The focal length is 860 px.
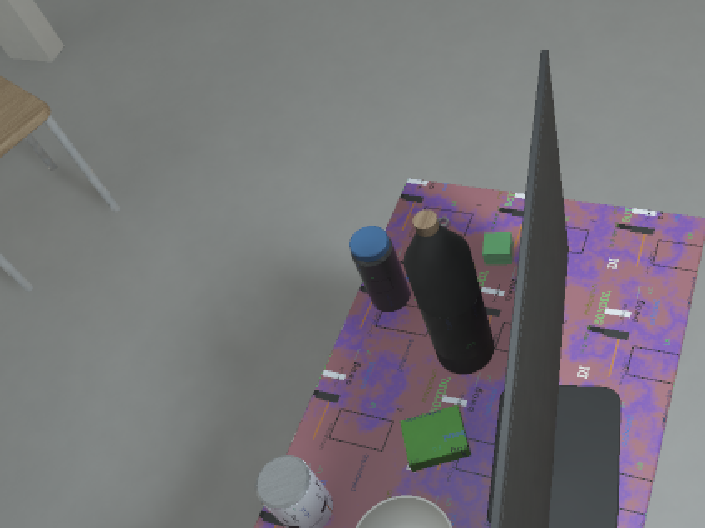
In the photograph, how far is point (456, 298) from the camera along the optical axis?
3.636 feet

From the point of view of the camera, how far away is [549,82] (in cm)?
97.9

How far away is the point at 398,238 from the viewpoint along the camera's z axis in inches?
56.96

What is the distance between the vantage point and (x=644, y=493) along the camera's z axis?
1.082m

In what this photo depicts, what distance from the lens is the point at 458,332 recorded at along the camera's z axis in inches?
46.03

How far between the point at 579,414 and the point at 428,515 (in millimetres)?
250

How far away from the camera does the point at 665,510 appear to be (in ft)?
6.351

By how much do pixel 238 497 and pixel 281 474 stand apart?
1.209m

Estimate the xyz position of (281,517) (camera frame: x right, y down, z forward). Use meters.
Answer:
(-0.091, 0.329, 1.122)

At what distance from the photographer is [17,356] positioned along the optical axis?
2.758m

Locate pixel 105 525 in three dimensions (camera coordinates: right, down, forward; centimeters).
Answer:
(-64.4, 69.0, 232.3)

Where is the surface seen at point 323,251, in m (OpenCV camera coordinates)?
(-0.086, -0.037, 2.685)

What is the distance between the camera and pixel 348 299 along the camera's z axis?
255.0 centimetres

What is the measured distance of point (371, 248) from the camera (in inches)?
49.29

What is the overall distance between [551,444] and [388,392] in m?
0.309
